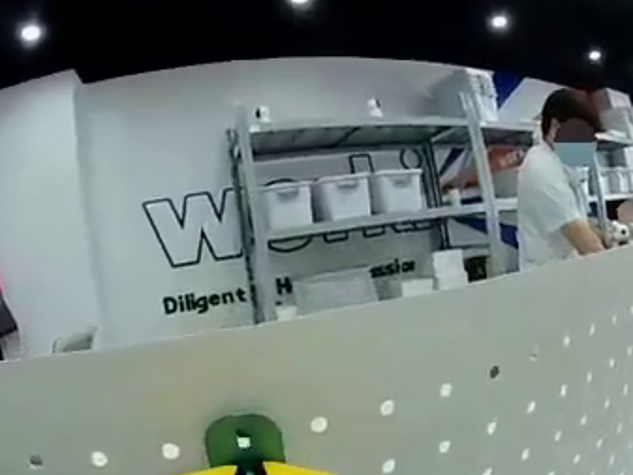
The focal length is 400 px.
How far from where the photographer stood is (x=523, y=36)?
10.111 feet

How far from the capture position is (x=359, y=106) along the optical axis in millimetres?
2829

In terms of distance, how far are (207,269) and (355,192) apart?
3.428 ft

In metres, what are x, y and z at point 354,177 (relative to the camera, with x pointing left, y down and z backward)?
(-0.212, -0.330, -2.173)

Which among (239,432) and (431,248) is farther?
(431,248)

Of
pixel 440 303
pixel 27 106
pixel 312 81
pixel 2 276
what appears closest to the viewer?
pixel 440 303

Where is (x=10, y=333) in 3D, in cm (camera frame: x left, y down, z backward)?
(174.1, 52.2, -173.4)

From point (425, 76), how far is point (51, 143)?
2827mm

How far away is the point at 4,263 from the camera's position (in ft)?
6.003

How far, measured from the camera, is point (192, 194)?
244.2cm

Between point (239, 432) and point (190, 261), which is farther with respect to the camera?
point (190, 261)

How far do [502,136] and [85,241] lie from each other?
298.2 cm

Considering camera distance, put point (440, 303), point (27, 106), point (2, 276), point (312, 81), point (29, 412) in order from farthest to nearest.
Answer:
point (312, 81)
point (27, 106)
point (2, 276)
point (440, 303)
point (29, 412)

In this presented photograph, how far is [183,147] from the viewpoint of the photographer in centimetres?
244.5

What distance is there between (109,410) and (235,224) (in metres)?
2.449

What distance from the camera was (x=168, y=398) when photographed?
0.114 meters

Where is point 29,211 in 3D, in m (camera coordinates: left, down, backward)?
(1.684, -0.202, -1.912)

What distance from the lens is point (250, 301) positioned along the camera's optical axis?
2503mm

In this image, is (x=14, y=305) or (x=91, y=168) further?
(x=91, y=168)

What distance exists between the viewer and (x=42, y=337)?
1.869 metres

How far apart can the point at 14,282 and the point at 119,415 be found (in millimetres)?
2438

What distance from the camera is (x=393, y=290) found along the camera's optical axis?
2649 millimetres

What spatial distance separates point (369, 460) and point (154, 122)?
2654 millimetres
